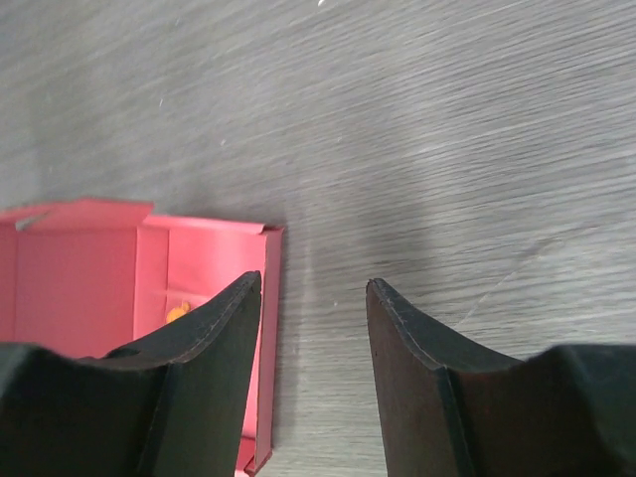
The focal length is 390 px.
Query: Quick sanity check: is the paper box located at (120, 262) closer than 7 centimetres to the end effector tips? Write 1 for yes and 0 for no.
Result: 0
